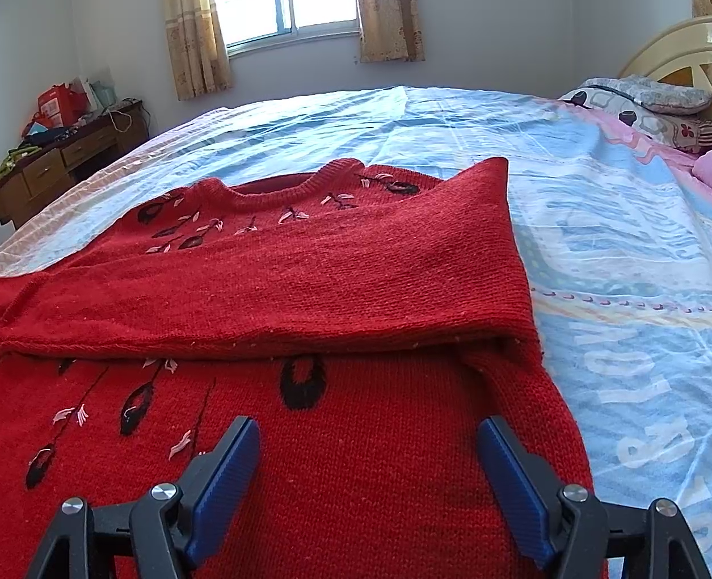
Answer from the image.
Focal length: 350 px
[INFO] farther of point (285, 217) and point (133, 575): Point (285, 217)
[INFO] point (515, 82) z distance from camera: 158.6 centimetres
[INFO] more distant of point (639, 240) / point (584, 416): Point (639, 240)
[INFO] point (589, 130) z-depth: 52.3 centimetres
